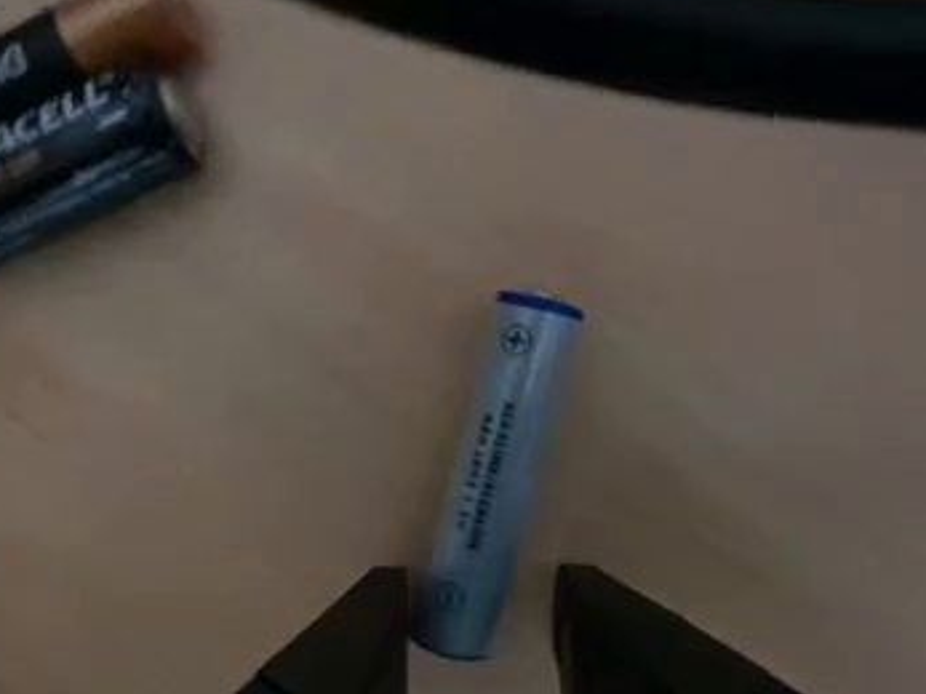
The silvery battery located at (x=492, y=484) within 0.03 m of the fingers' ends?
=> yes
